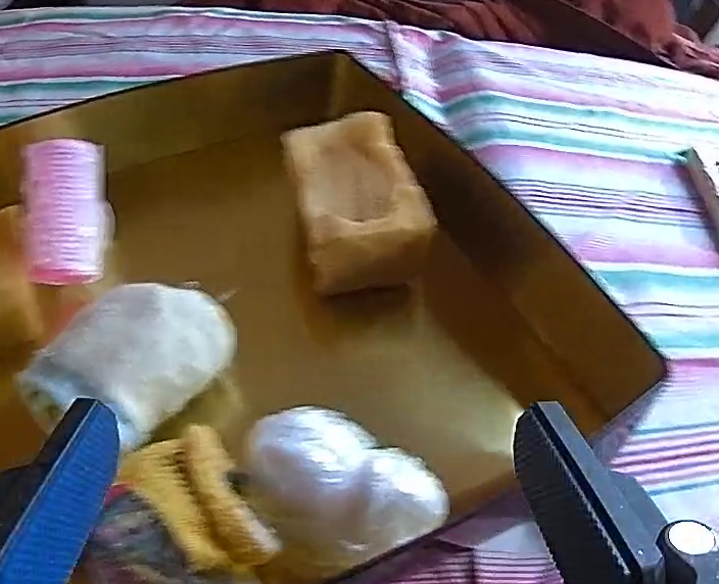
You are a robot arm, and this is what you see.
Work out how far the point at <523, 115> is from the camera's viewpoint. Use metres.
Around 0.433 m
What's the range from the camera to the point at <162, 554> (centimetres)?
Around 15.7 cm
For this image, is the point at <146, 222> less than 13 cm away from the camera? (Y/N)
N
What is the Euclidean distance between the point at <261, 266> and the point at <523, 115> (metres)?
Around 0.239 m
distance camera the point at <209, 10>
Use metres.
Around 0.517 m
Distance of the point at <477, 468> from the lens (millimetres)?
Around 244 mm
